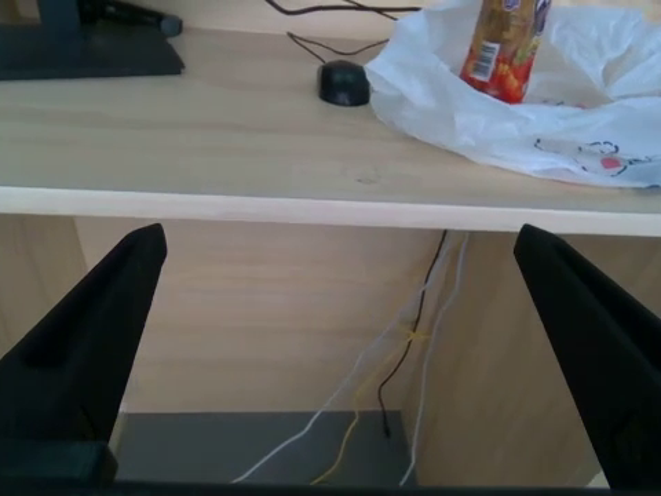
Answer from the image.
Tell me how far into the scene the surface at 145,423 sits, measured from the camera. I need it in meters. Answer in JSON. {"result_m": 1.109}
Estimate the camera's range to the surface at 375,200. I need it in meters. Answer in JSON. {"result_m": 0.305}
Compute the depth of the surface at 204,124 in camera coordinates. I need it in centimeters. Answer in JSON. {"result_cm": 37.5}
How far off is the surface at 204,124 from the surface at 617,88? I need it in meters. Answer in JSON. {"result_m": 0.376}
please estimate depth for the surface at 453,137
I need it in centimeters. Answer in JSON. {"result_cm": 34.2}
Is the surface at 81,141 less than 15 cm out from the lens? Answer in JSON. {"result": false}
